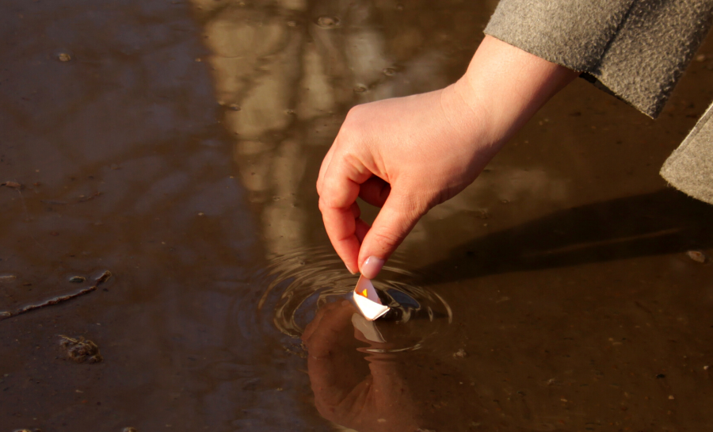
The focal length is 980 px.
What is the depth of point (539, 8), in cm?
52.1
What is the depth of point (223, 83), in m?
0.807
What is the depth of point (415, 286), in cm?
65.2
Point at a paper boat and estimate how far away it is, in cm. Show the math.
Location: (368, 300)
Opposite edges: (359, 277), (377, 317)
Span in pixels = sqrt((377 - 359)**2 + (317 - 277)**2) = 44 px
True span ~ 2.8 cm
Distance from the camera = focal length * true span / span in pixels = 980 * 2.8 / 44 = 62.4 cm
